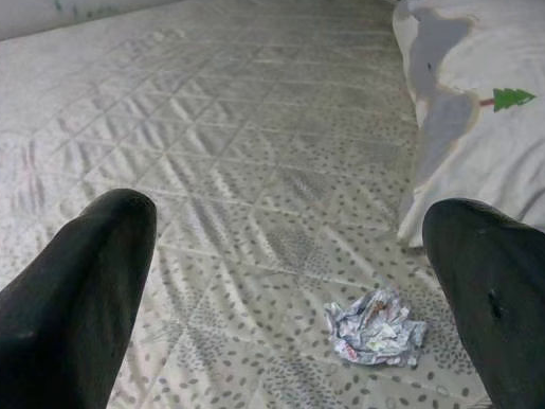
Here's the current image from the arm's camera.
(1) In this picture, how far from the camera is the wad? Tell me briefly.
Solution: Depth: 42.1 centimetres.
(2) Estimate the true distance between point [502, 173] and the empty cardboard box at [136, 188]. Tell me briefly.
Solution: The camera can't see the empty cardboard box from here.
